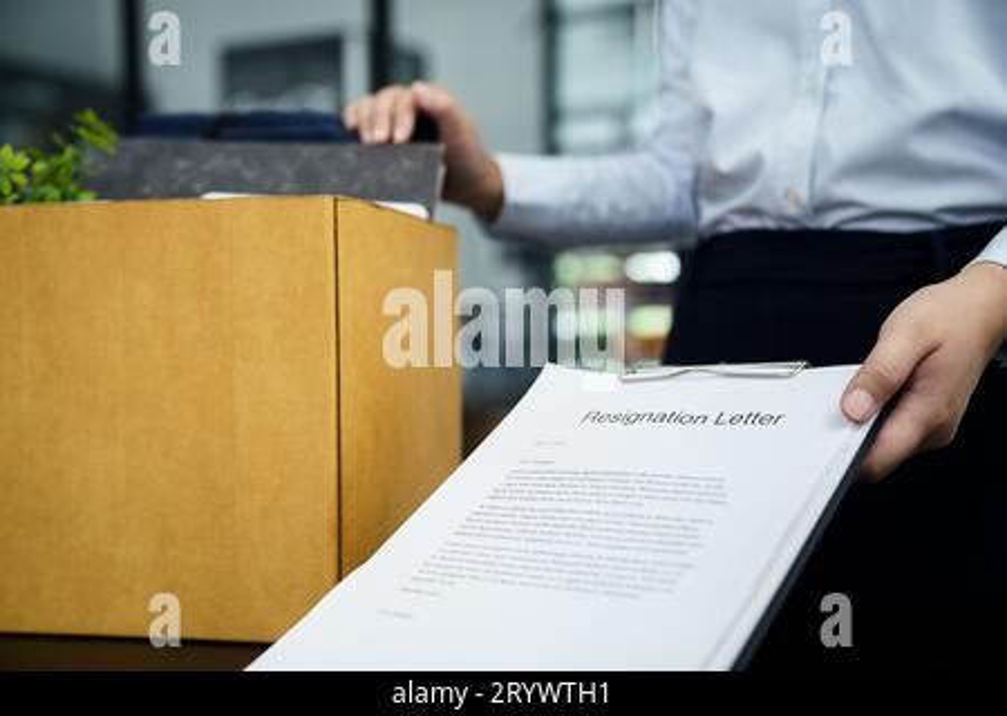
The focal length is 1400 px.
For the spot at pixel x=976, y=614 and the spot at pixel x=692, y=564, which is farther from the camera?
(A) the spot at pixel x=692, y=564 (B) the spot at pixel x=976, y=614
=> B
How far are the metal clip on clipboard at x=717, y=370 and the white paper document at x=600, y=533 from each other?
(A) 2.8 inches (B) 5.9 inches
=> B
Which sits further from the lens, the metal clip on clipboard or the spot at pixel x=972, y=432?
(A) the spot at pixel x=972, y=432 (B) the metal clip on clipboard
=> A
